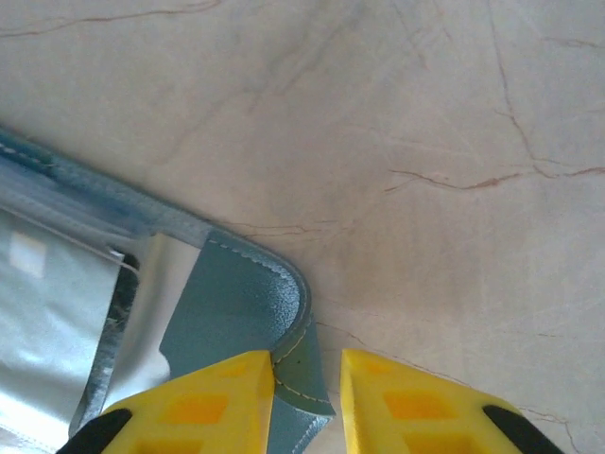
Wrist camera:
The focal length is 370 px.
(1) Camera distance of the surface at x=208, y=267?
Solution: About 10.4 cm.
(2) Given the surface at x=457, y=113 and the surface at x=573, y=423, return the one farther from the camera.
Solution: The surface at x=573, y=423.
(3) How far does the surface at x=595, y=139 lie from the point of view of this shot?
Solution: About 8.2 cm.
